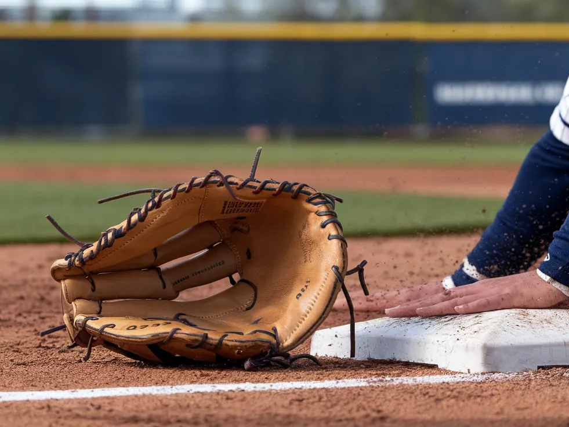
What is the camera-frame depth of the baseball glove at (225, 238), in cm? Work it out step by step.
Edges: (52, 265), (365, 265)
Actual size across the line of sight ≈ 33.1 cm
Apparent size = 365 − 52 = 313 px
Focal length ≈ 3510 px
Depth = focal length × actual size / apparent size = 3510 × 33.1 / 313 = 371.2 cm
